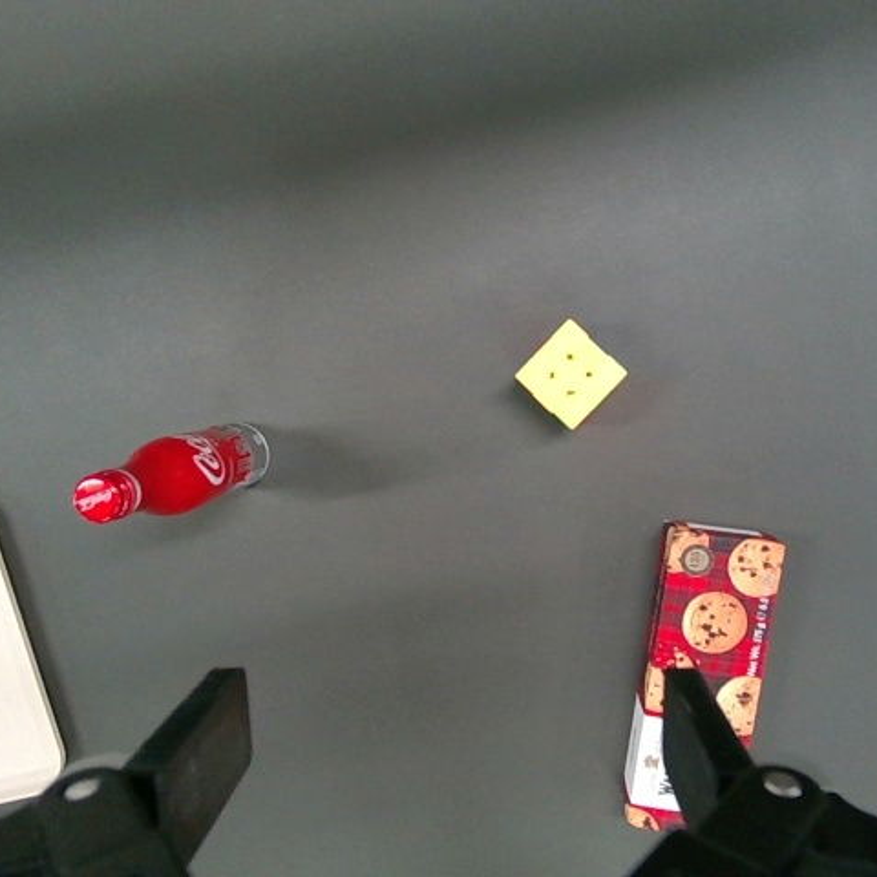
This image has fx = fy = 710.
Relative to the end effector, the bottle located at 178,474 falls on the left.
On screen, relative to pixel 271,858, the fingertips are higher.
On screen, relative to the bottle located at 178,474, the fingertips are lower.
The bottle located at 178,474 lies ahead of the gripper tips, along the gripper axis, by 0.29m.
